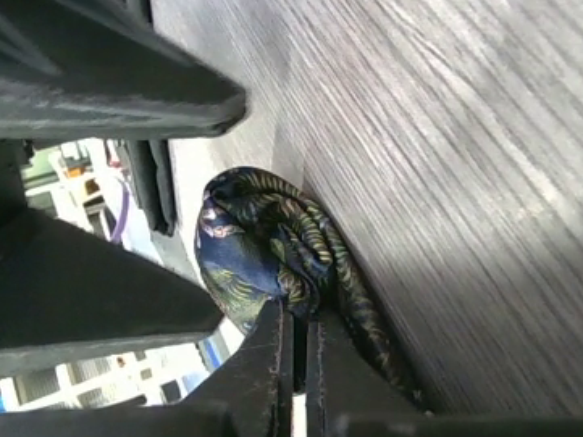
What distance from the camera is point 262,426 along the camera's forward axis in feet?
0.24

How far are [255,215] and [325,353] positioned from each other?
0.05 m

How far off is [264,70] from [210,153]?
0.09 meters

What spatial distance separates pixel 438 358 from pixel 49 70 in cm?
9.3

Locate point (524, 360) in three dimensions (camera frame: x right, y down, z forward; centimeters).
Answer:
(3.3, 2.0, 8.7)

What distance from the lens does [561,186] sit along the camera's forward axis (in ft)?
0.23

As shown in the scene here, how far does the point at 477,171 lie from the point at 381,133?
25 millimetres

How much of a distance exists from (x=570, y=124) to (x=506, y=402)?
0.157 feet

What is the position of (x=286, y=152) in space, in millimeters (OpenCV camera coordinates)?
(-1, -16, 155)

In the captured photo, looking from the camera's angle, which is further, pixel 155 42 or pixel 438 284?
pixel 155 42

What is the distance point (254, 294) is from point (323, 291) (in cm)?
1.9

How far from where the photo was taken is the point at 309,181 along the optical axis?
0.481 feet

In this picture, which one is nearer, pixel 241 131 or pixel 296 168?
pixel 296 168

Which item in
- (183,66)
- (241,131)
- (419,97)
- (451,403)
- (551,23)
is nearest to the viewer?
(551,23)

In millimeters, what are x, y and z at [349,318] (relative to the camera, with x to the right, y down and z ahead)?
(12, 21, 131)

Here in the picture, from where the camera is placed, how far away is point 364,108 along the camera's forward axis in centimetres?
10.9

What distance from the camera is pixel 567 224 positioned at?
7.1cm

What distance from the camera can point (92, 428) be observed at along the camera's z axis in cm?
3.5

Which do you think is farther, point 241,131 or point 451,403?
point 241,131

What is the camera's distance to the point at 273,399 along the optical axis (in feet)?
0.28

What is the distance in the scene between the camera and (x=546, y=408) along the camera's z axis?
8.5 centimetres

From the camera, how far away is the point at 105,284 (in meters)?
0.19

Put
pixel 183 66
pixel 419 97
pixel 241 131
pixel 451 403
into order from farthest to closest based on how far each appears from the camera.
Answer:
pixel 241 131, pixel 183 66, pixel 451 403, pixel 419 97
